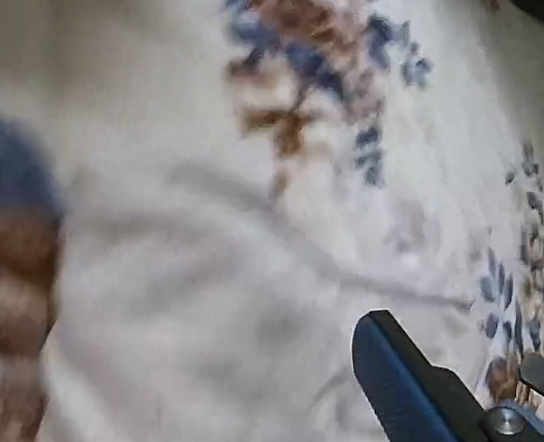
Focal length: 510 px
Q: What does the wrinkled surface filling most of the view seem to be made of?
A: It seems to be made of soft fabric.
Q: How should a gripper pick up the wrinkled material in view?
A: Pinch a raised fold gently
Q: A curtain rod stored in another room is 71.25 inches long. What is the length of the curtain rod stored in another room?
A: The curtain rod is 71.25 inches long.
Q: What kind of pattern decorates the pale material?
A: It has a floral pattern with blue and brown flowers and leaves.
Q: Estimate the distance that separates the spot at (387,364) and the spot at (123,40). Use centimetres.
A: 16.4 centimeters.
